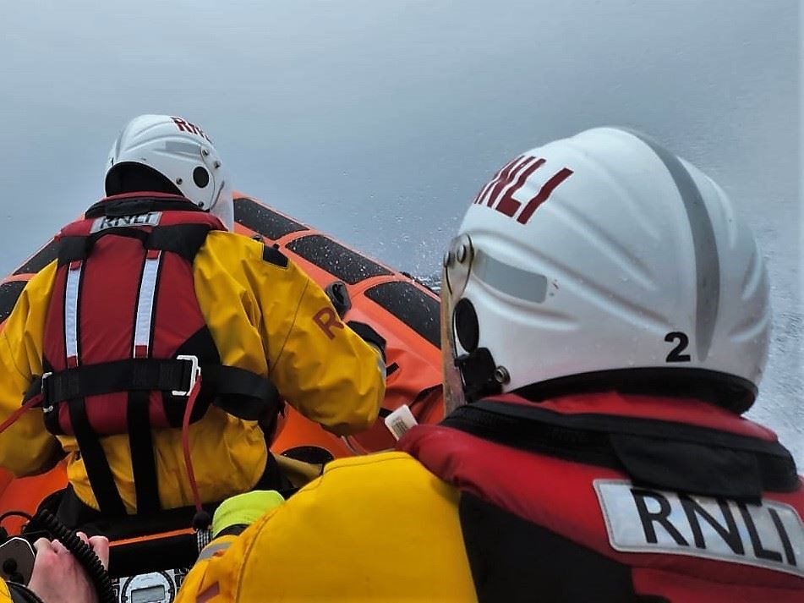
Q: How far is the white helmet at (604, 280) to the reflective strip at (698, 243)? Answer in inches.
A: About 3.5 in
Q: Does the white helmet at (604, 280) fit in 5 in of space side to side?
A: No
